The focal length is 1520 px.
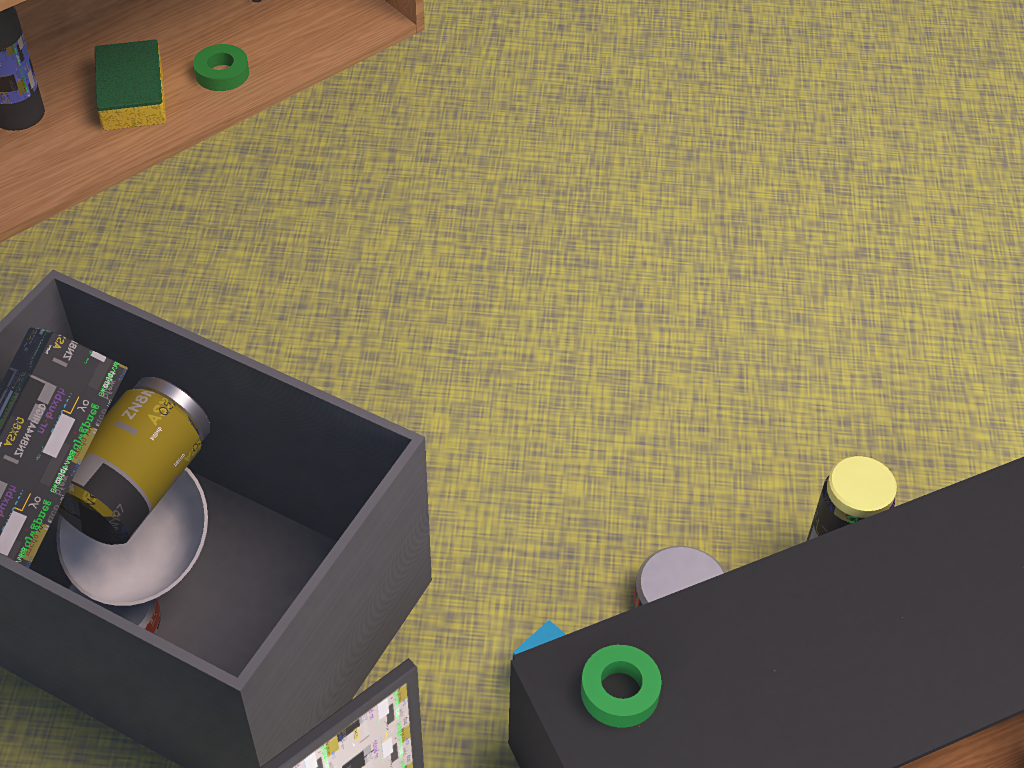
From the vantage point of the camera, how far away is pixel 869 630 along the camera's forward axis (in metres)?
1.211

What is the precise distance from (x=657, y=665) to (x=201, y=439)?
44.0cm

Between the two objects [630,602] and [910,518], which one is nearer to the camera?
[910,518]

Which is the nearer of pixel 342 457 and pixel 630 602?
pixel 342 457

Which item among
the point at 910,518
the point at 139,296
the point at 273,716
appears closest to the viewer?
the point at 273,716

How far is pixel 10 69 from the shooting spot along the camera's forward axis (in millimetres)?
1697

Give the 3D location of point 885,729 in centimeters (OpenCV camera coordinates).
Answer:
(28.4, 26.3, 115.7)

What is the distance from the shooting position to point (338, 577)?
1177mm

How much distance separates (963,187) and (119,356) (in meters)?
0.967

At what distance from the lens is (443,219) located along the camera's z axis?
1.698 meters

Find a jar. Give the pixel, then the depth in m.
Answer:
[134, 460], 1.253 m

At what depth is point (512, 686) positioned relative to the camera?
121.3 centimetres

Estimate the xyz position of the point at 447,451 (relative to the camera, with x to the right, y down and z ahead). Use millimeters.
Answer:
(-63, 66, 1496)

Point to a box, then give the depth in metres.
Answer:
[46, 431], 1.184 metres

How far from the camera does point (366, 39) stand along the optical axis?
6.153ft

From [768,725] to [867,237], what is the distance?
2.327ft

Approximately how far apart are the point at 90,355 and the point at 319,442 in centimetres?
21.3

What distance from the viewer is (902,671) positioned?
1.189 meters

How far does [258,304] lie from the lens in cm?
161.4
